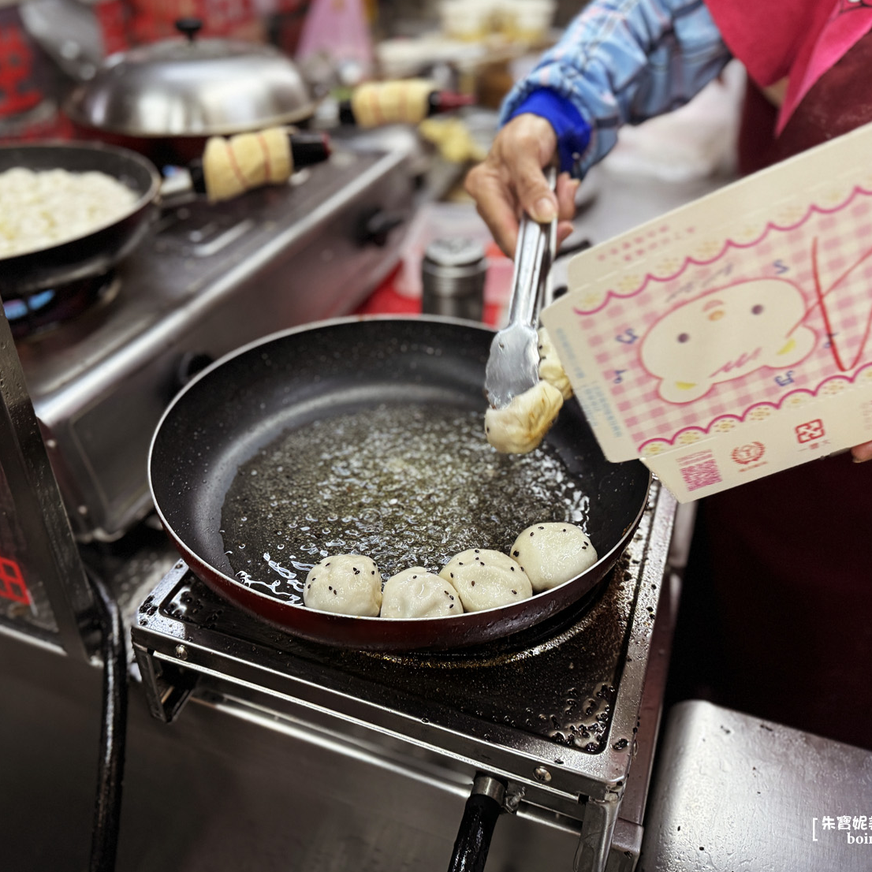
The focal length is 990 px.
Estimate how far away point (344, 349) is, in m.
0.886
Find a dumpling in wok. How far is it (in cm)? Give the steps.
Location: (486, 579)
Endpoints: (441, 569), (531, 588)
Size in the image = sqrt((531 - 441)**2 + (588 - 569)**2) = 92 px
Real size ~ 5.8 cm
Depth = focal length * real size / size in the image = 990 * 5.8 / 92 = 62.4 cm
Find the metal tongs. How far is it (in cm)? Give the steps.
Location: (522, 314)
Endpoints: (501, 408), (553, 167)
Size in the image = sqrt((553 - 501)**2 + (408 - 167)**2) = 247 px
Real size ~ 17.5 cm
Depth = focal length * real size / size in the image = 990 * 17.5 / 247 = 70.1 cm
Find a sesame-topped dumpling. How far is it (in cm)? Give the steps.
Location: (553, 553)
Endpoints: (512, 555), (595, 551)
Size in the image = sqrt((595 - 512)**2 + (555 - 551)**2) = 83 px
Real size ~ 5.5 cm
Depth = focal length * real size / size in the image = 990 * 5.5 / 83 = 65.6 cm
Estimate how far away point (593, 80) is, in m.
0.877
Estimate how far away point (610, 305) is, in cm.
51.2
